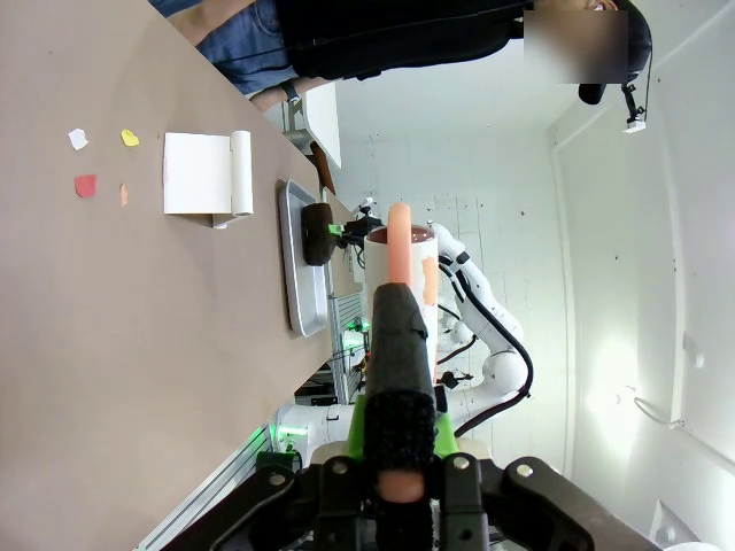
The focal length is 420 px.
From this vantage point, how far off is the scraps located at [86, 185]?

Approx. 313 millimeters

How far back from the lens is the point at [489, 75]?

Approx. 2982 millimeters

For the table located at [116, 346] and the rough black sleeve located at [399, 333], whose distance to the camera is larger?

The table

